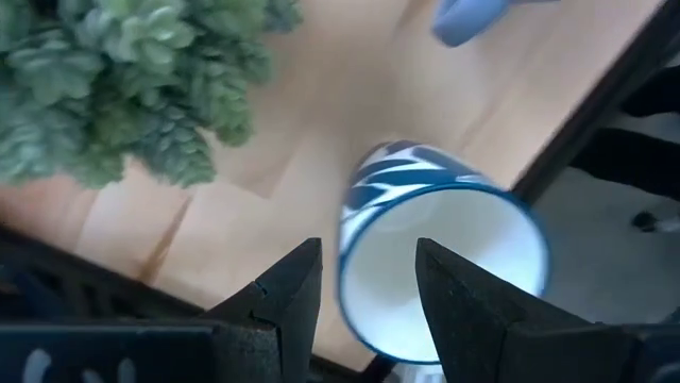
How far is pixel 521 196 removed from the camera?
9.47 inches

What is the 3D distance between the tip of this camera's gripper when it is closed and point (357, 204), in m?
0.033

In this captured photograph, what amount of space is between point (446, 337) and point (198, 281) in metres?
0.220

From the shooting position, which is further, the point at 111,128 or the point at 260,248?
the point at 260,248

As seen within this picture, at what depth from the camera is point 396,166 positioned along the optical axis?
146 mm

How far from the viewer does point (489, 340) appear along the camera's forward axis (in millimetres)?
65

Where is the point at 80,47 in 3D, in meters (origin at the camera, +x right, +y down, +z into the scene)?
(-0.070, -0.040, 0.091)

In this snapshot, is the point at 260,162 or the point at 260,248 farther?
the point at 260,248

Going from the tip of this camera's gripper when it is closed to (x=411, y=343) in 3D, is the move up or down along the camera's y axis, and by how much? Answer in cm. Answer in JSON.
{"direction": "down", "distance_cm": 4.6}

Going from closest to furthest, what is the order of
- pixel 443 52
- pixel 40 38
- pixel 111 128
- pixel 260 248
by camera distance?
pixel 40 38, pixel 111 128, pixel 443 52, pixel 260 248

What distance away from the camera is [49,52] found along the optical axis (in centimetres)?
8.8

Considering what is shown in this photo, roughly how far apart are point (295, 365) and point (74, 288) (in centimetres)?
22.5

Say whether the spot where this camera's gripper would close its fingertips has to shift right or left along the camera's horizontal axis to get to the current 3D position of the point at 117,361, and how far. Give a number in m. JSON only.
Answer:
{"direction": "left", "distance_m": 0.033}

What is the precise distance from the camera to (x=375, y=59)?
0.203 metres

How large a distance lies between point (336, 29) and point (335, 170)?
85 millimetres

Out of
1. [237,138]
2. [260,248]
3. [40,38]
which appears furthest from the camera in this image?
[260,248]

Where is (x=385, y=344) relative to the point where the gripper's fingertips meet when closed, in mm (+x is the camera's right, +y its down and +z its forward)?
(8, 45, 37)

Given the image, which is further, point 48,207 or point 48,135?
point 48,207

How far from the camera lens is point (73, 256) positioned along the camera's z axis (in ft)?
0.792

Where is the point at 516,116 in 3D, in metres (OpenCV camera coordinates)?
(0.112, -0.050, 0.219)

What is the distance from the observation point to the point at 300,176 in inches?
8.98

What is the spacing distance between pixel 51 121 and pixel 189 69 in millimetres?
41

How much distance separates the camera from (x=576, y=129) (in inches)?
8.80

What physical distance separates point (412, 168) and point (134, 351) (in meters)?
0.118

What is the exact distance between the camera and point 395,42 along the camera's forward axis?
200 millimetres

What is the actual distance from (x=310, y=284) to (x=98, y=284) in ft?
0.733

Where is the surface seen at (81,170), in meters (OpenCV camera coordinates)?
(-0.084, -0.008, 0.109)
